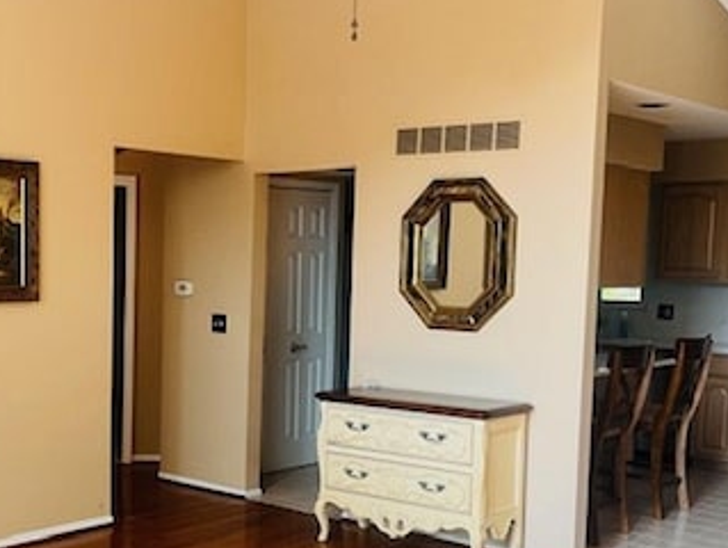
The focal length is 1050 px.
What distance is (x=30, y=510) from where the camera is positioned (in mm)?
5369

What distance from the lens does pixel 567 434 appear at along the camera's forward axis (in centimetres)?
539

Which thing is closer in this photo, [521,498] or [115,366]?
[521,498]

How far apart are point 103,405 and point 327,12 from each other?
2.65 meters

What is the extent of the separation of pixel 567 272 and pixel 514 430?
829mm

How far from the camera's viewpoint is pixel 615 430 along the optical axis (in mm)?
6178

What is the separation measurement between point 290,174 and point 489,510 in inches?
104

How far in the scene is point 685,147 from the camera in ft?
27.7

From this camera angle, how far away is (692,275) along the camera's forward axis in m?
8.48

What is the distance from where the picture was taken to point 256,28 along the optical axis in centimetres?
665

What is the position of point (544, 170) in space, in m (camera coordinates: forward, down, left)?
(5.51, -0.51, -0.89)

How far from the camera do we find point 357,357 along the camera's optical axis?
6259 millimetres

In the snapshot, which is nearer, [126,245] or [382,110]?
[382,110]

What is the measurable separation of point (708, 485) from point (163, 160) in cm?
438

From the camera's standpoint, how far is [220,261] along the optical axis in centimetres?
672

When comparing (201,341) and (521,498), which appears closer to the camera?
(521,498)

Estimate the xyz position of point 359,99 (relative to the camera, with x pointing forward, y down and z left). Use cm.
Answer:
(622, -101, 4)

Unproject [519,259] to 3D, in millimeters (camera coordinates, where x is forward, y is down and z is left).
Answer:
(5578, -69, -786)

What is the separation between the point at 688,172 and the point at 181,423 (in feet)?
14.2

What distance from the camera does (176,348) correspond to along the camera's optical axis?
6.99 m

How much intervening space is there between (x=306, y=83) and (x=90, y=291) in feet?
6.08
